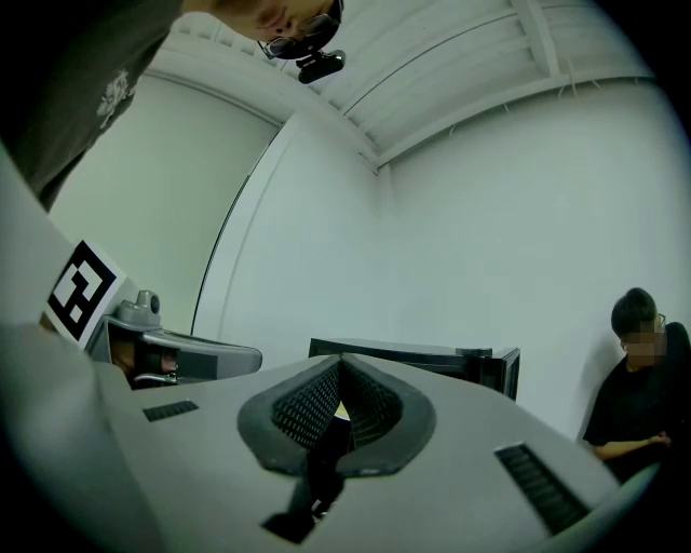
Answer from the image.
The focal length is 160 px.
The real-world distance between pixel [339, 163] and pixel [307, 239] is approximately 79.7 centimetres.
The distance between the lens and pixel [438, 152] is 112.6 centimetres.
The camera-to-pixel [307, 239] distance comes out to 88.9 centimetres.
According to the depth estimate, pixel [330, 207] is 105.1 centimetres from the camera.
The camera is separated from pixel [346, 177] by 121.6 centimetres.
